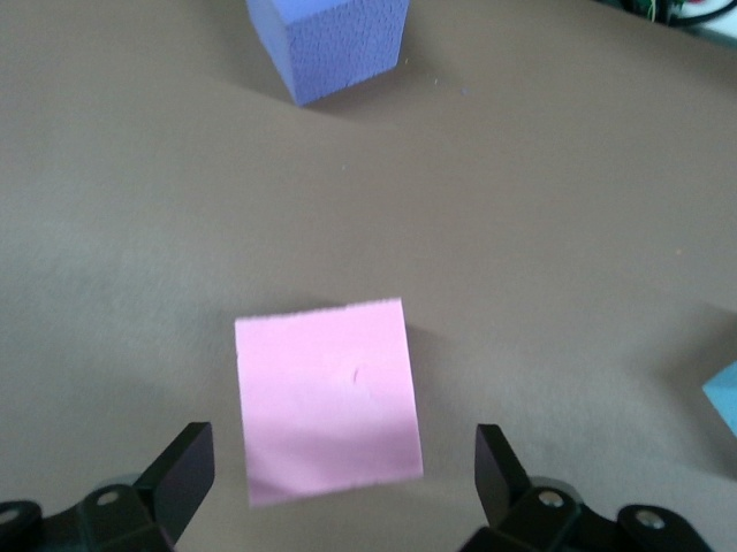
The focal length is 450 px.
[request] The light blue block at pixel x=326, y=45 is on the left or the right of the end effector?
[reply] left
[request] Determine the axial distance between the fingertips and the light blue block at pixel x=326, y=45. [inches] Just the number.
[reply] 2.1
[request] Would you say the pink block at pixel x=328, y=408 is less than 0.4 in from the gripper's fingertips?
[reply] Nope
